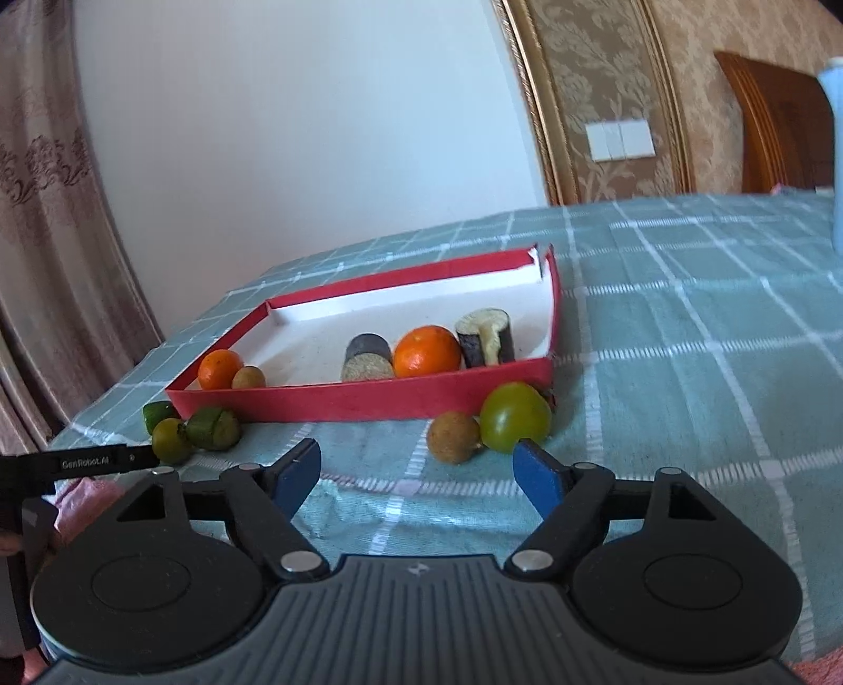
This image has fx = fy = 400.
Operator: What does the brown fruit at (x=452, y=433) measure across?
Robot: 2.6 cm.
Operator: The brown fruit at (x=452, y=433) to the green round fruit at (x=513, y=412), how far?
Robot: 3.1 cm.
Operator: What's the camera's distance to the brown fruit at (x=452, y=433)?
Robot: 18.4 cm.
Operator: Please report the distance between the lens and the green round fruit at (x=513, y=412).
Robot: 17.3 cm.
